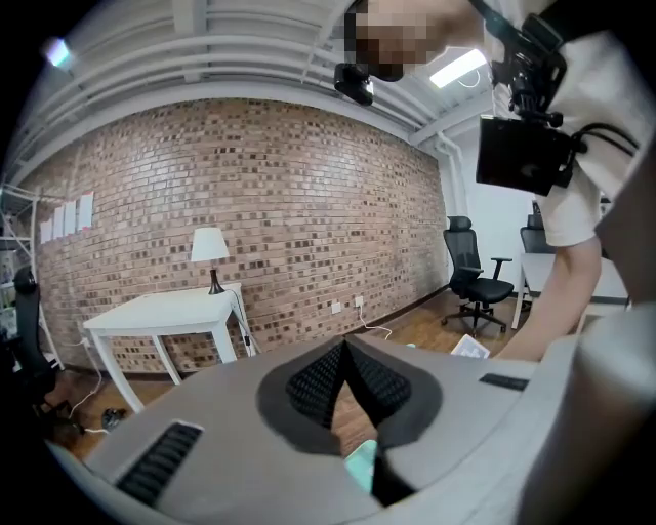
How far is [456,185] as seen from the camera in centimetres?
179.5

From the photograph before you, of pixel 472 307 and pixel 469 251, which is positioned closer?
pixel 469 251

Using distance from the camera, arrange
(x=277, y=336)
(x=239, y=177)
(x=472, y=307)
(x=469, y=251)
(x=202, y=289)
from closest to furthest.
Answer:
(x=202, y=289) → (x=239, y=177) → (x=277, y=336) → (x=469, y=251) → (x=472, y=307)

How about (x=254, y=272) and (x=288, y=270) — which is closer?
(x=254, y=272)

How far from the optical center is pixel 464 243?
4.442 feet

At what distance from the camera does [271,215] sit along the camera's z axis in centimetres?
107.5

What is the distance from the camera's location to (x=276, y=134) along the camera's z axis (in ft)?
3.366

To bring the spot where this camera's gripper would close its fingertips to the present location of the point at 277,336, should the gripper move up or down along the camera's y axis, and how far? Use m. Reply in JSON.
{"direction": "down", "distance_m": 0.577}

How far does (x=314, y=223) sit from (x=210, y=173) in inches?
34.48

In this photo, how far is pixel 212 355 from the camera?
34.43 inches

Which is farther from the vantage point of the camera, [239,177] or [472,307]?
[472,307]

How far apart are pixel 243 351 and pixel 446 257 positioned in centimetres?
296.5

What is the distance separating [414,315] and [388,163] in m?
1.838

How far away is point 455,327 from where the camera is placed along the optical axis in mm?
1264

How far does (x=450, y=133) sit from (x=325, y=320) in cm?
272.6

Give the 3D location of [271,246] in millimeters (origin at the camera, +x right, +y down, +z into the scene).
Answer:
(-477, -87, 1089)

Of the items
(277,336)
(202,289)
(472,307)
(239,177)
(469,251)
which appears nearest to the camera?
(202,289)

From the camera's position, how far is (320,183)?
1233 millimetres

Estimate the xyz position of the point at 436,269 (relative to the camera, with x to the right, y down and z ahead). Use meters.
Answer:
(1.525, 0.165, 2.112)

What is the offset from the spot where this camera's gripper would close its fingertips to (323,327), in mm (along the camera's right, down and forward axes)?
(-118, 562, 1192)

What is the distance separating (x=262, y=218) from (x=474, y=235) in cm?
210.2

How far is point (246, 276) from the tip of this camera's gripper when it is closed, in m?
1.114

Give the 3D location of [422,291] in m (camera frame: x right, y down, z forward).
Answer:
(1.206, 0.464, 1.958)

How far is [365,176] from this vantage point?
4.732 ft

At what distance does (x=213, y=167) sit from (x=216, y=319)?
1063 mm

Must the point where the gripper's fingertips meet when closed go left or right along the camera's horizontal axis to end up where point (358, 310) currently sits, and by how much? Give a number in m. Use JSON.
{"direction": "right", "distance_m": 0.213}

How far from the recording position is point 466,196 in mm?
1702
